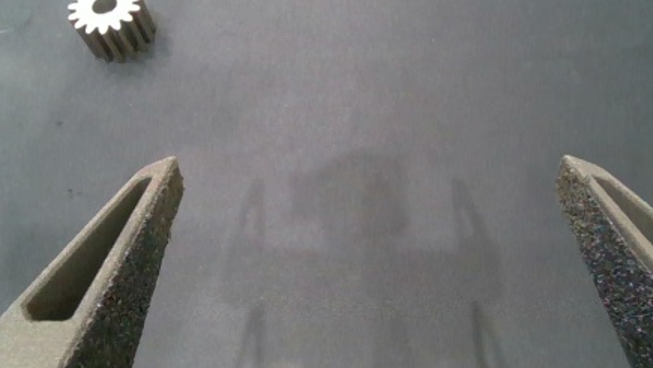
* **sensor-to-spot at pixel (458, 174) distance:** 10 inches
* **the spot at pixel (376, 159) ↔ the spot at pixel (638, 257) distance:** 7 inches
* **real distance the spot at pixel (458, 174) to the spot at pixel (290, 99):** 4 inches
